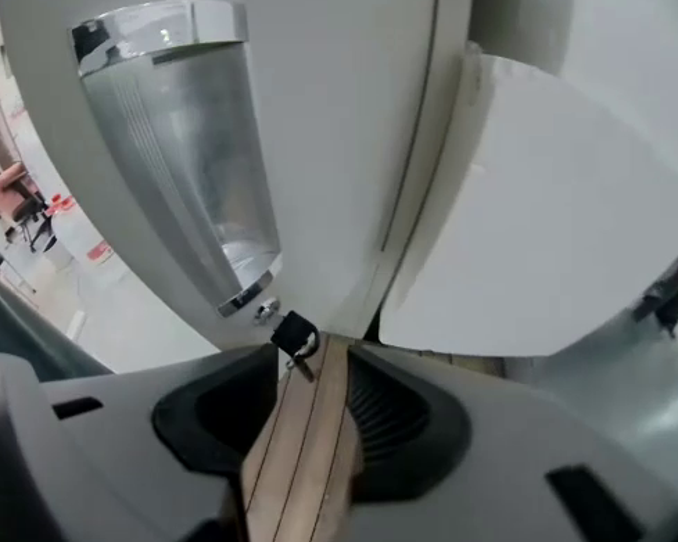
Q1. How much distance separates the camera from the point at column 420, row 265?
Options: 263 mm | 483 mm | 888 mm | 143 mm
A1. 263 mm

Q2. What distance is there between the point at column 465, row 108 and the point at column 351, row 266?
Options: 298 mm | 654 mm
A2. 298 mm

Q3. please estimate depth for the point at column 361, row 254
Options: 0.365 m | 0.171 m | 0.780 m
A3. 0.365 m

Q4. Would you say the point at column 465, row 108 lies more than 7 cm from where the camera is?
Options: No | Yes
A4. Yes

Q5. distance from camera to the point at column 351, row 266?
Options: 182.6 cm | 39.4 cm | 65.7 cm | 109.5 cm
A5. 39.4 cm

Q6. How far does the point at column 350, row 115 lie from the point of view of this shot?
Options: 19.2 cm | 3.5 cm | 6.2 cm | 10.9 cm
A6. 19.2 cm

